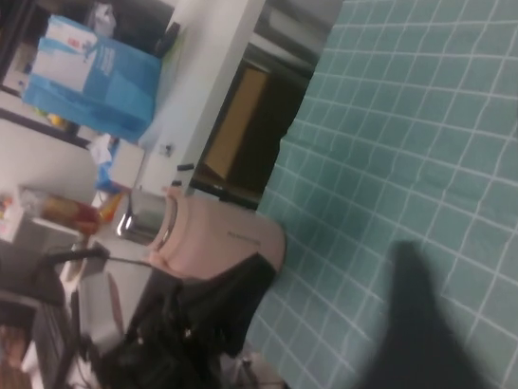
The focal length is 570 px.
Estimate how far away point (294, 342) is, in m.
0.735
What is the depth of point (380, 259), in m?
0.655
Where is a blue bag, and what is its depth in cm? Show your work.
Pixel: (90, 82)
Opposite edges: (79, 123), (111, 38)
Apparent size = sqrt((111 - 79)^2 + (123 - 38)^2) = 91 px
Actual size ≈ 25.2 cm
Depth = focal length * actual size / apparent size = 570 * 25.2 / 91 = 157.8 cm
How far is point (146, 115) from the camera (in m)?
1.589
